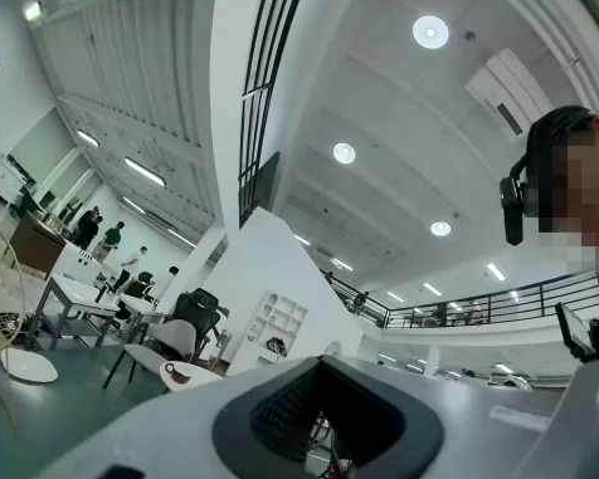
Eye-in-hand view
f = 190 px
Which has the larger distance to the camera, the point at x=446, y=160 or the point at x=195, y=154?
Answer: the point at x=446, y=160
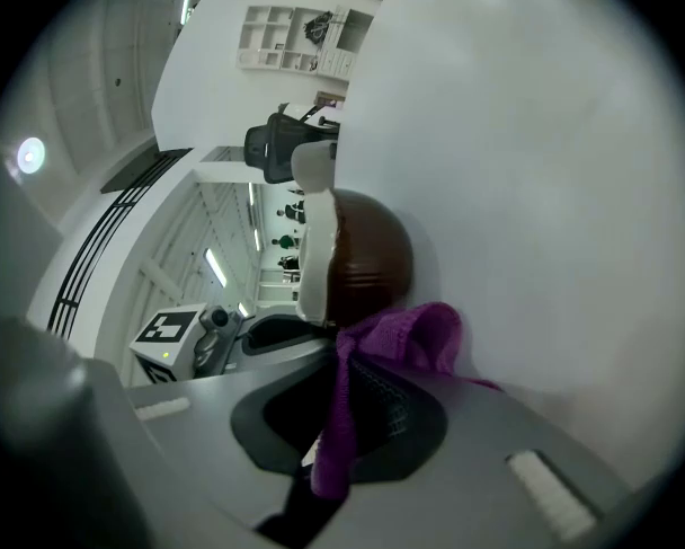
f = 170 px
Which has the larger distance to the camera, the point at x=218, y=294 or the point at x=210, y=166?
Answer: the point at x=218, y=294
